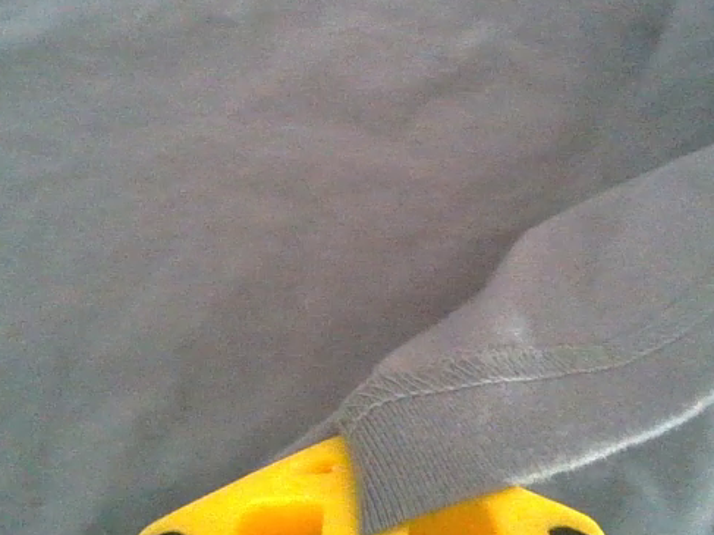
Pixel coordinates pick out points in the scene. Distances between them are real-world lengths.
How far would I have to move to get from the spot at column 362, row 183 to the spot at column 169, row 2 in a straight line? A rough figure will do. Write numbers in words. one hundred twenty-one millimetres
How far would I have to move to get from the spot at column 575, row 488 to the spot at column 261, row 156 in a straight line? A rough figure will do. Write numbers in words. one hundred seventy millimetres
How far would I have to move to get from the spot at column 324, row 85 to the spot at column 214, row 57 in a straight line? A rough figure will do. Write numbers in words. forty-nine millimetres
